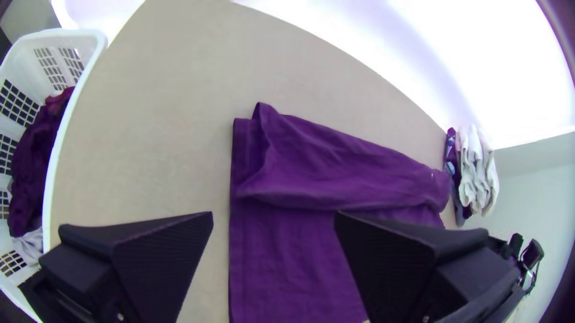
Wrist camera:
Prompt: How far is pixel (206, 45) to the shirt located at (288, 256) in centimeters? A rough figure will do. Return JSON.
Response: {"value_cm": 34}

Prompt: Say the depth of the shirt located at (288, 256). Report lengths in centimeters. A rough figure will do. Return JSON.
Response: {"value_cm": 27}

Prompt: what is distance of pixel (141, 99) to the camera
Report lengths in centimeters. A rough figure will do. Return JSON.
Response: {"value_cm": 22}

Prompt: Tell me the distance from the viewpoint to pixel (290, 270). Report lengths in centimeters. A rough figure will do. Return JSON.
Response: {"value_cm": 27}

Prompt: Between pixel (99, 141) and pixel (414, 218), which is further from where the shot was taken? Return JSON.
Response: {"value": "pixel (414, 218)"}

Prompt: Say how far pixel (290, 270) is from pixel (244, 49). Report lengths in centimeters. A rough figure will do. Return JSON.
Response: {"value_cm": 34}

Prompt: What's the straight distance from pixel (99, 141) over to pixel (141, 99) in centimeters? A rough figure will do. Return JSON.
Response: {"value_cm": 8}

